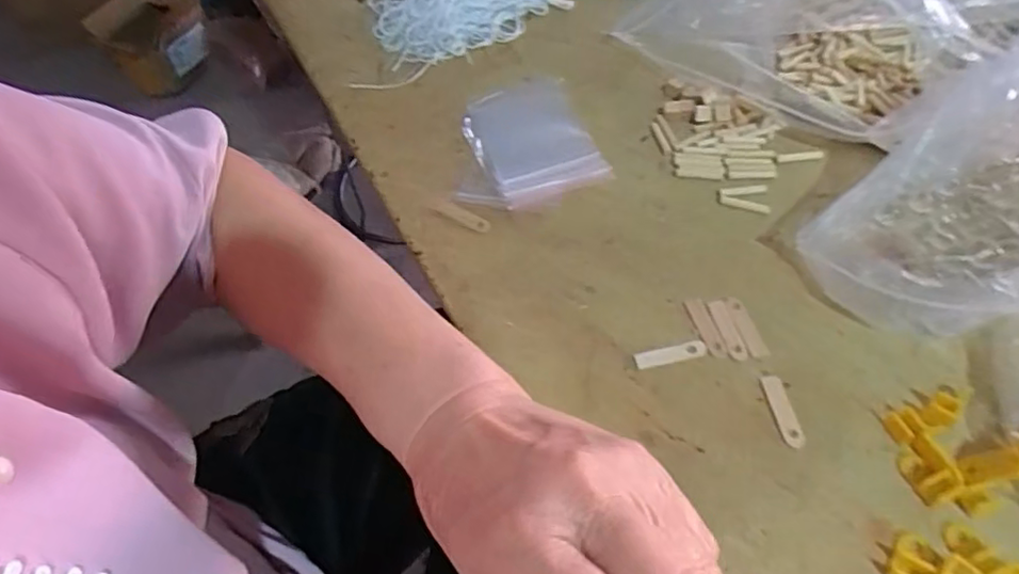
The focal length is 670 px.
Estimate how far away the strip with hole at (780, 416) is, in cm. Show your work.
Endpoints: (767, 375), (798, 449)
True size ~ 4.1 cm
Size in the image = sqrt((798 - 767)**2 + (449 - 375)**2) = 80 px
Depth = focal length * true size / size in the image = 670 * 4.1 / 80 = 34.3 cm
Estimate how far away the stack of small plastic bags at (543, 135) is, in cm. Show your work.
Endpoints: (466, 173), (612, 173)
True size ~ 10.2 cm
Size in the image = 612 - 466 = 146 px
Depth = focal length * true size / size in the image = 670 * 10.2 / 146 = 46.8 cm
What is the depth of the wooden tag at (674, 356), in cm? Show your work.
Endpoints: (634, 363), (706, 347)
True size ~ 4.0 cm
Size in the image = sqrt((706 - 634)**2 + (363 - 347)**2) = 74 px
Depth = focal length * true size / size in the image = 670 * 4.0 / 74 = 36.2 cm
